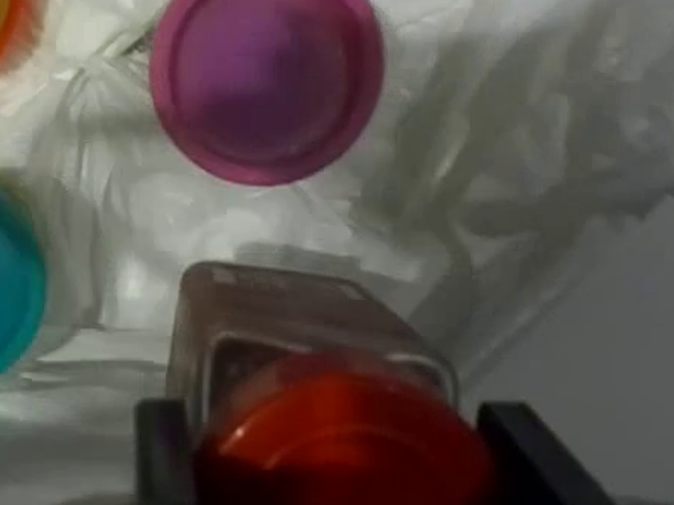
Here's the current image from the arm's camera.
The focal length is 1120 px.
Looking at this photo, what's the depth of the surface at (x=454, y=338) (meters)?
Approximately 0.273 m.
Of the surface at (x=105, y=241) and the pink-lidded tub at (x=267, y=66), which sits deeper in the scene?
The surface at (x=105, y=241).
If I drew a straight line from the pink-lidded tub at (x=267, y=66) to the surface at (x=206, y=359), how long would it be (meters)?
Approximately 0.092 m.
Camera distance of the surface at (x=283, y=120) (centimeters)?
Approximately 25.2 cm.
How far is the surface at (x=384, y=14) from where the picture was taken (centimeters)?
Approximately 29.7 cm.
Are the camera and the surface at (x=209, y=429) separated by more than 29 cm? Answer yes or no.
No.
